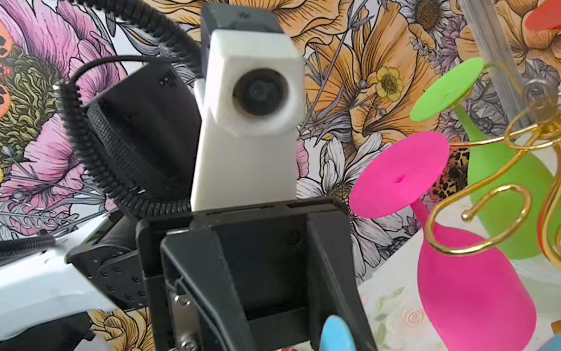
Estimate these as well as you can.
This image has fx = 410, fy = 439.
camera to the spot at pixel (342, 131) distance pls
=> The depth is 79.6 centimetres.
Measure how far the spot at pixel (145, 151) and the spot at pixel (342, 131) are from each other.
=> 58.1 centimetres or so.
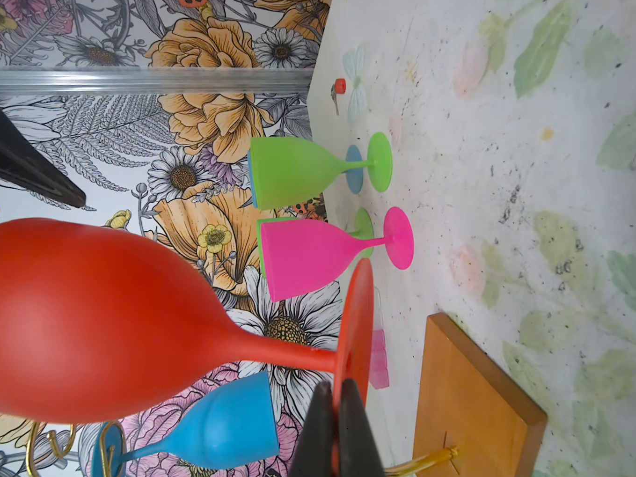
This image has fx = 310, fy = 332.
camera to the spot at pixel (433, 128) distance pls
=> The depth is 29.9 centimetres.
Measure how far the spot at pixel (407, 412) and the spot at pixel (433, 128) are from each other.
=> 35.5 centimetres or so.
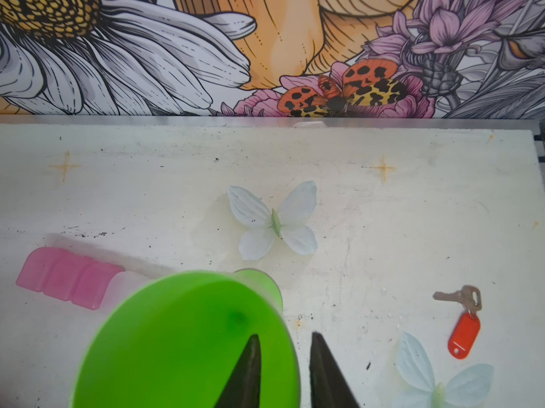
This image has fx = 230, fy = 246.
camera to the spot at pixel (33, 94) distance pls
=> The depth is 29.1 centimetres.
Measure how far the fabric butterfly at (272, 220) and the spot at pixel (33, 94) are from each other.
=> 31.4 centimetres or so.
